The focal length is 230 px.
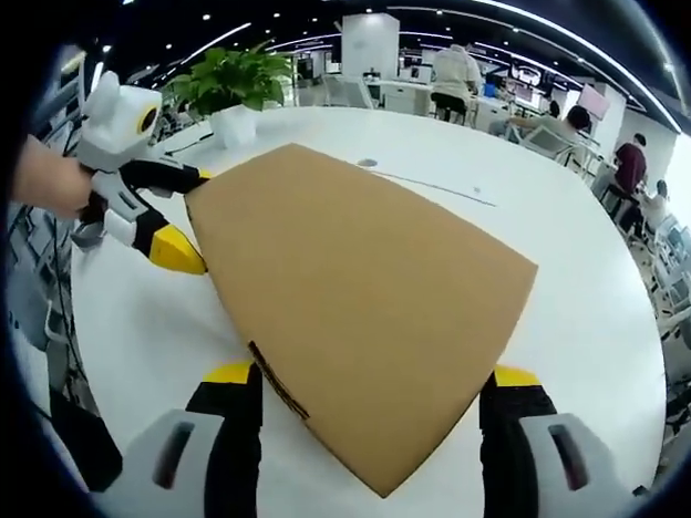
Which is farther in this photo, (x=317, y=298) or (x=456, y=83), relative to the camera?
(x=456, y=83)

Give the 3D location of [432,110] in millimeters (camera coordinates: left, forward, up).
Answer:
(-1072, 2399, 1924)

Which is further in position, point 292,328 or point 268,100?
point 268,100

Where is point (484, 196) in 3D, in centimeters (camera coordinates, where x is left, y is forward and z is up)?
(-24.3, 35.0, 11.2)

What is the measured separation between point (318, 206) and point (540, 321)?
0.254 metres

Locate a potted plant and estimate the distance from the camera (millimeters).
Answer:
(228, 86), 422 millimeters

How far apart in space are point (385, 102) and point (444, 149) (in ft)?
9.295

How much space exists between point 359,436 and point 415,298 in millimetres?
64

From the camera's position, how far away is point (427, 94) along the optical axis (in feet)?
7.452

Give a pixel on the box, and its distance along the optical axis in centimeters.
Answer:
(367,313), 9.8 centimeters

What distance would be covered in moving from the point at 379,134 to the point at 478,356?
0.627 metres

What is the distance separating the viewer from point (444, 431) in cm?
6.1

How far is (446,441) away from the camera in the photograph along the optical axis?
0.405 ft

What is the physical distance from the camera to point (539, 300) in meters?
0.200

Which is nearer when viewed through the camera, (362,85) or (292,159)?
(292,159)

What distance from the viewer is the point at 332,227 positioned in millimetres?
139

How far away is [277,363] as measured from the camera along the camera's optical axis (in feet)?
0.278

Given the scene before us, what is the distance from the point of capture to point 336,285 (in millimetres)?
110

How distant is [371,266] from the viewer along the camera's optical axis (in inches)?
4.59

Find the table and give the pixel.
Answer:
(588, 290)
